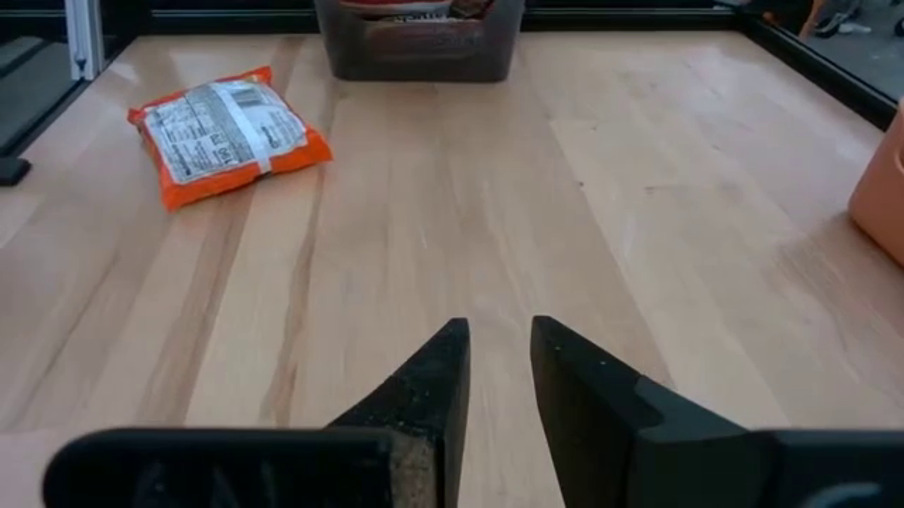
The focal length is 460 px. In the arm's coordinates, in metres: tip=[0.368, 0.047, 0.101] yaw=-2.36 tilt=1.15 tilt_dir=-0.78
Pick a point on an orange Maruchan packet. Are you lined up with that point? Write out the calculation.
Orange Maruchan packet: at (223, 133)
Where the gripper would land, going straight down: (483, 491)
Offset right in the picture ~ -0.171 m
Offset up in the picture ~ 0.214 m
Picture right, in the arm's axes = (cos(yaw), sin(yaw)) = (cos(-2.36), sin(-2.36)) = (-0.710, -0.704)
Picture up, in the arm's axes = (-sin(yaw), cos(yaw)) = (0.704, -0.710)
Move = offset right * picture right + offset up * picture up = -0.171 * (-0.710, -0.704) + 0.214 * (0.704, -0.710) = (0.272, -0.032) m
New position = tip + move = (0.368, 0.047) + (0.272, -0.032) = (0.640, 0.015) m
Distance to move = sqrt(0.272**2 + (-0.032)**2) = 0.274 m
Lined up (within 0.02 m)? 0.274 >= 0.02, so no
